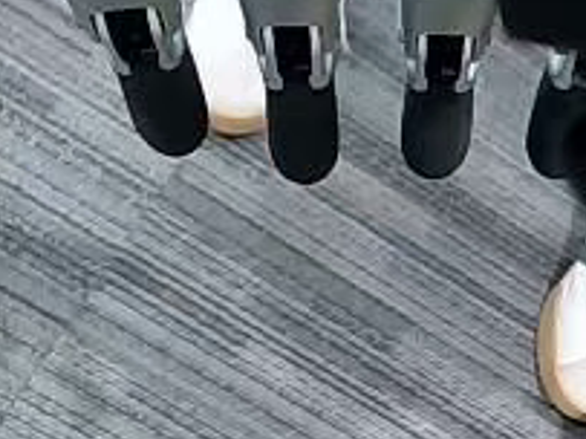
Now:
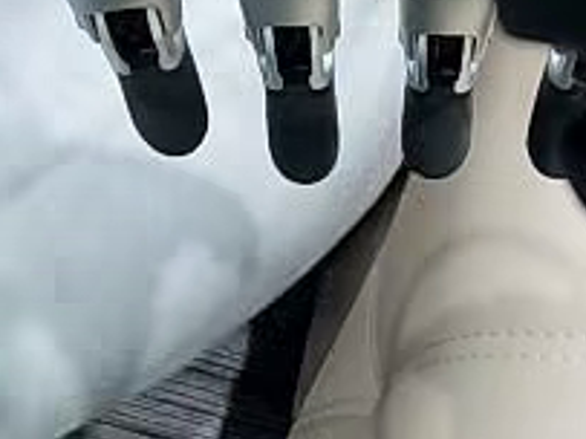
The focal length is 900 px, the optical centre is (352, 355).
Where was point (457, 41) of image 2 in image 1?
on the gripper
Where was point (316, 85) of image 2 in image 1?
on the gripper
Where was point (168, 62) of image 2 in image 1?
on the gripper
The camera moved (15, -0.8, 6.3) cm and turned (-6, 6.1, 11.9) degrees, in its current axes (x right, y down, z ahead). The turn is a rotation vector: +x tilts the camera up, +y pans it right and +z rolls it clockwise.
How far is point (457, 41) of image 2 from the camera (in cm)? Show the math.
Match in image 1: it moves with the camera, so can't triangulate
Depth by eye: about 16.0 cm
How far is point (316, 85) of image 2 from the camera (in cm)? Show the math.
Match in image 1: it moves with the camera, so can't triangulate
Depth by eye: about 18.0 cm
